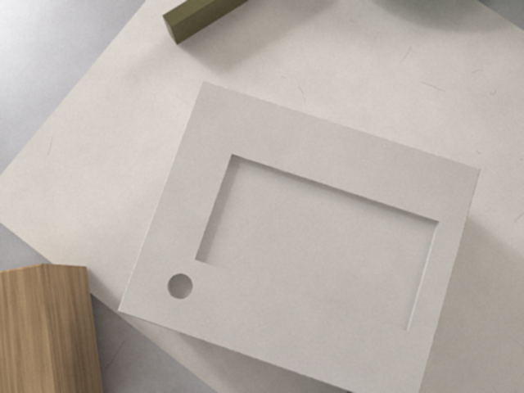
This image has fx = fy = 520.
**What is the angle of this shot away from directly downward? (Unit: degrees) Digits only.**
9

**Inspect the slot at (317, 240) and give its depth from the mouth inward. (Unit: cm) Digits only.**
0.3

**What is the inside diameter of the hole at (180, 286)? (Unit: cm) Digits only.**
1.2

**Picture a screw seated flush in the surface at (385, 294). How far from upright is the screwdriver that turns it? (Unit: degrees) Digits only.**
0

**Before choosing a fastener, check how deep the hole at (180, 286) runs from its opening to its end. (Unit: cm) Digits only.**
0.5

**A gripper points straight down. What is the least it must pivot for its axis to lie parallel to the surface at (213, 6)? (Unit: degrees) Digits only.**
1

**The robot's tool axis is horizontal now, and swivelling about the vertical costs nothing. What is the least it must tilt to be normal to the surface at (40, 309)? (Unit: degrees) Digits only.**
89

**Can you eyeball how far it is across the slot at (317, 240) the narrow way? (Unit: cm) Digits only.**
5.3

